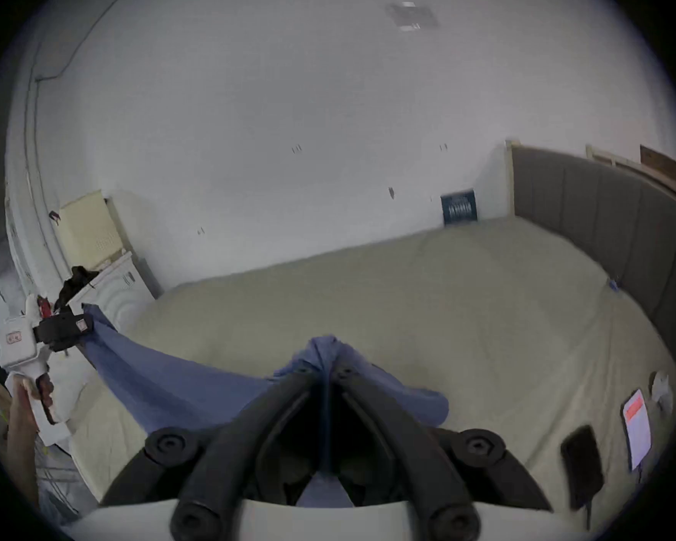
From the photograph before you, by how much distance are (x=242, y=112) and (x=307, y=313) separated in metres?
0.848

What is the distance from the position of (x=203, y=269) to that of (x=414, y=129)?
1.280 meters

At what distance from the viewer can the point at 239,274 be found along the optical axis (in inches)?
40.49

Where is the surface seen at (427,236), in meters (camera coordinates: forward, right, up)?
(0.812, 0.357, 0.131)

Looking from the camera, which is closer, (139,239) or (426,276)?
(426,276)

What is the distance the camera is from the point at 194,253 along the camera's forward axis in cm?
105.0

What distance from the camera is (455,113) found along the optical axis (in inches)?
25.84

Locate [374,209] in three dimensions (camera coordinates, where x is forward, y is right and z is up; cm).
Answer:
(89.3, 15.5, 25.7)

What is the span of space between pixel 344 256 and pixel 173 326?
0.794 m

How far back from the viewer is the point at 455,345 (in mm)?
384

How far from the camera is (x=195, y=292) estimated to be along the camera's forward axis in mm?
966

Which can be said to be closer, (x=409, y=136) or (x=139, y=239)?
(x=409, y=136)

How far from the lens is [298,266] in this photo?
2.980 feet

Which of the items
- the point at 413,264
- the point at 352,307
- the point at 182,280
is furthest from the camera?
the point at 182,280

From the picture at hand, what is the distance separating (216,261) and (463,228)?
1208 mm

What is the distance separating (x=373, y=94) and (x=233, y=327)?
0.993 metres

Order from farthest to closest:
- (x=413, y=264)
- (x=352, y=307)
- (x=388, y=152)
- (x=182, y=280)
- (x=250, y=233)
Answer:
(x=182, y=280)
(x=250, y=233)
(x=388, y=152)
(x=413, y=264)
(x=352, y=307)

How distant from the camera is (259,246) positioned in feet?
3.300

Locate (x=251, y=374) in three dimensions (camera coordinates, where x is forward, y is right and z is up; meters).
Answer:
(0.457, -0.204, -0.252)

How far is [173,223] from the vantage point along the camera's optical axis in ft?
3.150

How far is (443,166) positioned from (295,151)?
62.0 cm

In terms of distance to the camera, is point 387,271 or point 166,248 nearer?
point 387,271

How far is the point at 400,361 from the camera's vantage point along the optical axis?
399 mm
